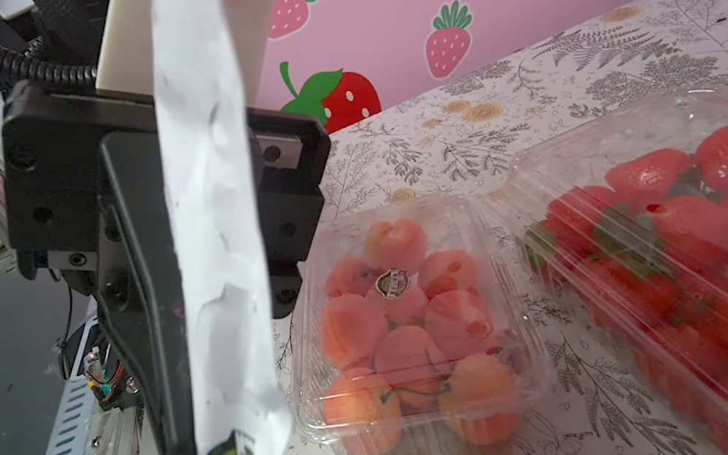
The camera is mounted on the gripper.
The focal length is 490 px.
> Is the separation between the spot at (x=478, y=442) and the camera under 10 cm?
No.
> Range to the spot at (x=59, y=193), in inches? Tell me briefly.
The depth of the spot at (x=59, y=193) is 4.9 in.
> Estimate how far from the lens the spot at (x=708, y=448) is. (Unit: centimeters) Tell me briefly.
From the lens, the spot at (x=708, y=448) is about 28.2 cm away.
